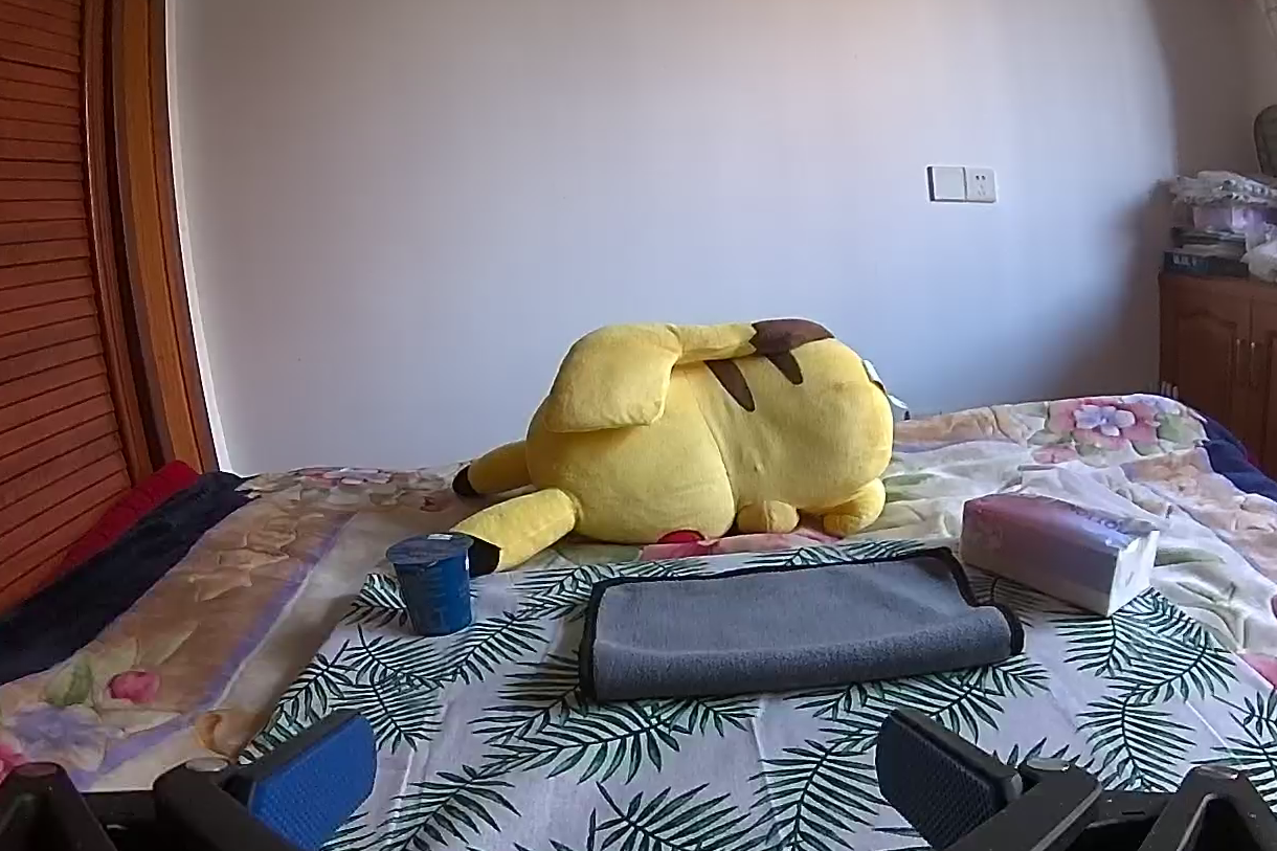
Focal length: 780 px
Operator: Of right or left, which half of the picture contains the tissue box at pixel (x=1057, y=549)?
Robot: Right
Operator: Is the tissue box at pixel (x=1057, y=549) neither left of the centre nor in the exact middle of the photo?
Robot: Yes
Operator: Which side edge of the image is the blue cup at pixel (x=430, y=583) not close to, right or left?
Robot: Right
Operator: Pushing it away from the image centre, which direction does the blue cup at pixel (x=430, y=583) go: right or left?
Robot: Left
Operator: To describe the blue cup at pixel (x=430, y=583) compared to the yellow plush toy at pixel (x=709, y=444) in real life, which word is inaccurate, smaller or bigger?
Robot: Bigger
